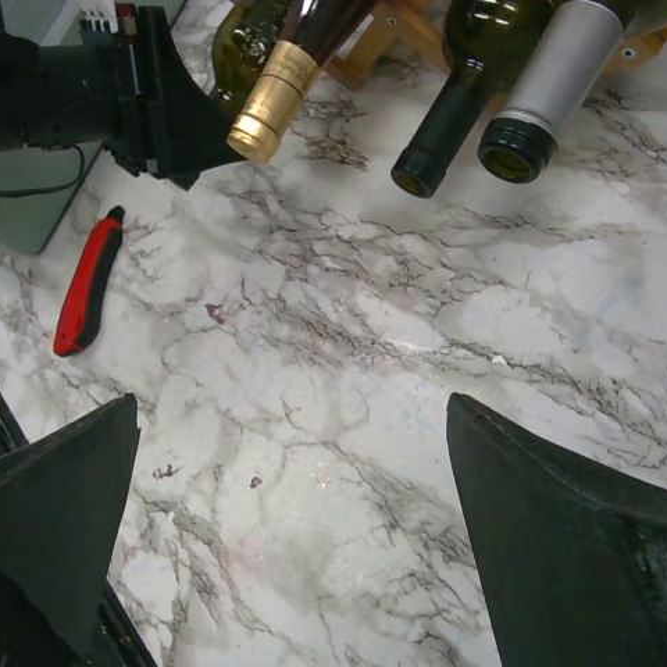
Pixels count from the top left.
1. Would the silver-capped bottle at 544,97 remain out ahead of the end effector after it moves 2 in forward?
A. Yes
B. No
A
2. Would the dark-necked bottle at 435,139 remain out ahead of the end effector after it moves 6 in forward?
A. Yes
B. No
A
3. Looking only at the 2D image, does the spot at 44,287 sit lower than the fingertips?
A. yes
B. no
B
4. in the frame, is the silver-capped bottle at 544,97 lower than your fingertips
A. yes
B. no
B
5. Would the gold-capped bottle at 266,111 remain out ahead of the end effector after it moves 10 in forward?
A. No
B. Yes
A
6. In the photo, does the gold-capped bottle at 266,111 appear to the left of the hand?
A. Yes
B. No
A
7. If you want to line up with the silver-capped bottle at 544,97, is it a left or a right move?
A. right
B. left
A
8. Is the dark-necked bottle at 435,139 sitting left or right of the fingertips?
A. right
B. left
A
